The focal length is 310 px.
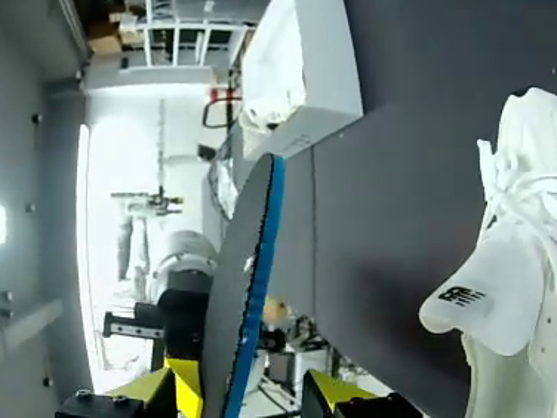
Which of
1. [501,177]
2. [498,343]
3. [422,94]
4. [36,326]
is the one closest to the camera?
[498,343]

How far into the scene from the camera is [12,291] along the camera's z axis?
2.906 meters

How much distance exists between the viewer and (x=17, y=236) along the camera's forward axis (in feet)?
10.527

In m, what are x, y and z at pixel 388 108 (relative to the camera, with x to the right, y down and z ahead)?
(0.154, -0.143, 0.405)

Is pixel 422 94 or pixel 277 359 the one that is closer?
pixel 422 94

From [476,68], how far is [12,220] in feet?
15.487

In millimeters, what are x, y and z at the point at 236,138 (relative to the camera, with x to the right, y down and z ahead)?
(-182, -317, 1372)

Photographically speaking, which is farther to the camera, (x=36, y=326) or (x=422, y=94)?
(x=36, y=326)

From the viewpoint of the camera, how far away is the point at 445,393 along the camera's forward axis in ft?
0.911

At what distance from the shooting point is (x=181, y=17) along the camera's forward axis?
2951 millimetres

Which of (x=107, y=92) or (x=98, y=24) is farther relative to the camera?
(x=107, y=92)

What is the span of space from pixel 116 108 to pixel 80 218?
6.148 feet

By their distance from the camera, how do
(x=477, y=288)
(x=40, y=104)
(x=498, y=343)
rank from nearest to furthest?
(x=498, y=343), (x=477, y=288), (x=40, y=104)

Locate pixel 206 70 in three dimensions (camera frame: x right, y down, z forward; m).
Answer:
(-1.132, -2.388, 4.873)

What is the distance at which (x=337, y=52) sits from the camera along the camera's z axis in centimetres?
45.6

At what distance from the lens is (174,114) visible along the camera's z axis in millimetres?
4760

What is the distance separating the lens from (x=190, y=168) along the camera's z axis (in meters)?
4.439

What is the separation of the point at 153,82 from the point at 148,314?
17.157 feet

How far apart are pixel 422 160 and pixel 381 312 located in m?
0.217

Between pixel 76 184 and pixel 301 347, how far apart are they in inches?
164.10

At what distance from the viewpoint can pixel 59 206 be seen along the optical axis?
399.2 cm

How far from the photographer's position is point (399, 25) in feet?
1.173

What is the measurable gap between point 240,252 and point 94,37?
16.756ft
